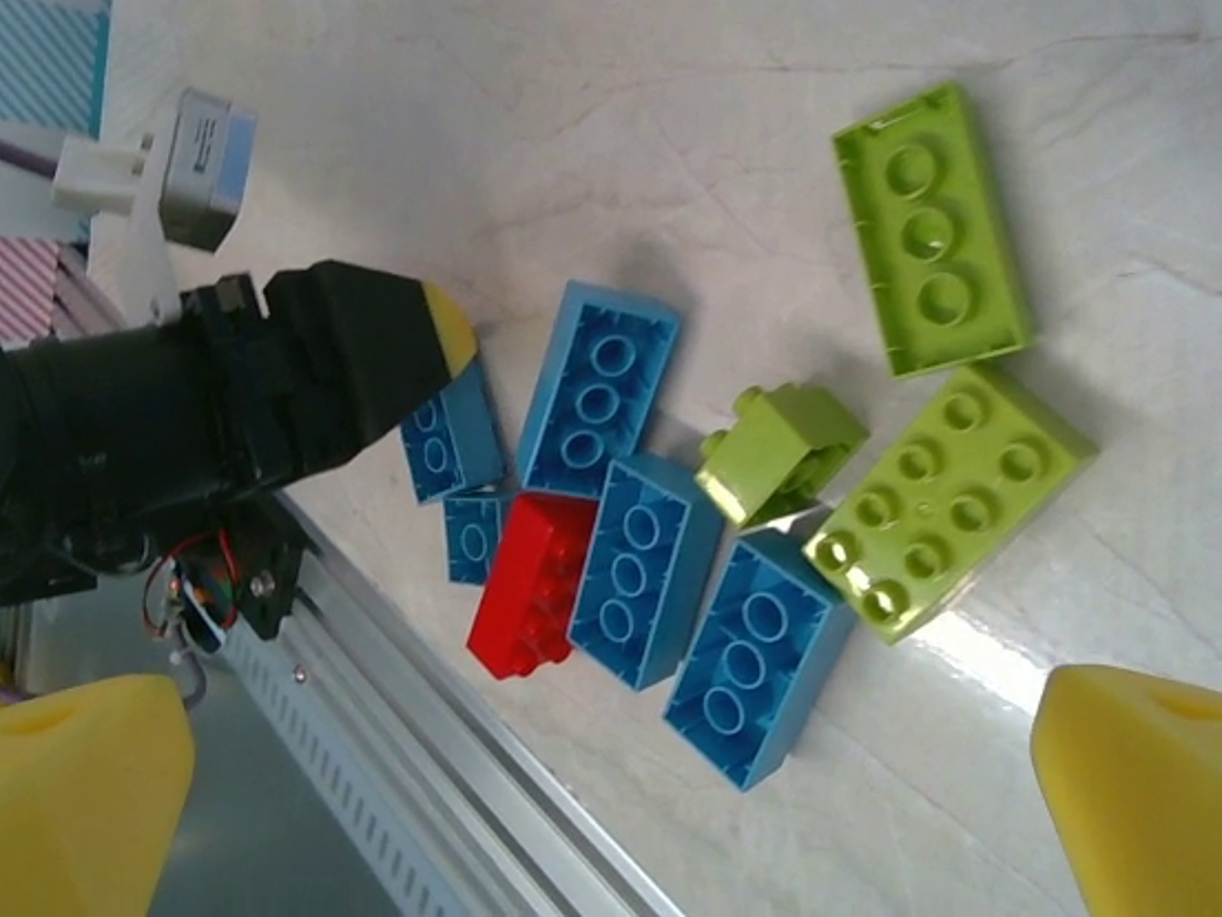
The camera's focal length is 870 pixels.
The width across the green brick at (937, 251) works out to 3.2 centimetres.
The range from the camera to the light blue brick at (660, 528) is 25.0 centimetres.
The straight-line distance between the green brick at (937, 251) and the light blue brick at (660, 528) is 10.6 centimetres.
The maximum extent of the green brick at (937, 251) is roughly 6.4 centimetres.
